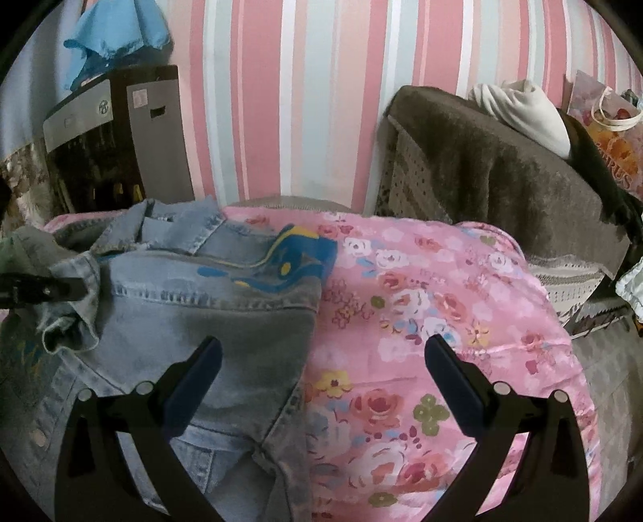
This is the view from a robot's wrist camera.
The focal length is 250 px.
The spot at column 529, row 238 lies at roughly 28.4 cm from the camera.
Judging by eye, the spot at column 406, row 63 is 49.9 cm from the camera.
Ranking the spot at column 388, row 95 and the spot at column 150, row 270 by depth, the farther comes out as the spot at column 388, row 95.
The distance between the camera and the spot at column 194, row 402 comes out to 7.0 cm.
